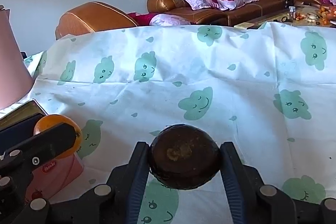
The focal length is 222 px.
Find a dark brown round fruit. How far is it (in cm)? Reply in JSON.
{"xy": [184, 166], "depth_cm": 10.0}
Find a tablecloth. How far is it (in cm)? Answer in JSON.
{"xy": [252, 95], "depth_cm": 27.5}
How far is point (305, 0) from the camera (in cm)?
278.3
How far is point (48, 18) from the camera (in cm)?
198.6
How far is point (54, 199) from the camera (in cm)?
17.4
